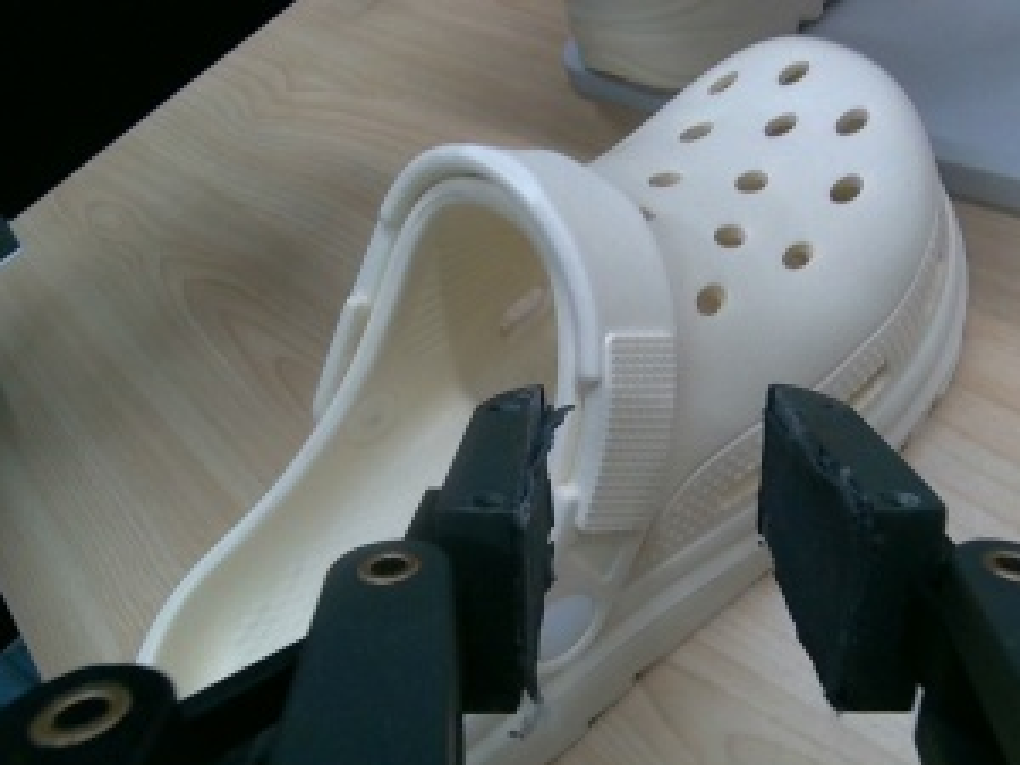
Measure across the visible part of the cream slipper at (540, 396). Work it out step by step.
True span ≈ 12.0 cm
Edges: (379, 223), (729, 598)
Apparent span = √((729 - 379)² + (598 - 223)²) = 513 px
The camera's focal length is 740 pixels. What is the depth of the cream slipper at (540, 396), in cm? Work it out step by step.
Distance from the camera = focal length · true span / apparent span = 740 · 12.0 / 513 = 17.3 cm
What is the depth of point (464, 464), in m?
0.084
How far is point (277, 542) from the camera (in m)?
0.186
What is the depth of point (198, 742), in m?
0.062
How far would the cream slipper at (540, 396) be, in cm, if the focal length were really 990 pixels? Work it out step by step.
Distance from the camera = focal length · true span / apparent span = 990 · 12.0 / 513 = 23.2 cm
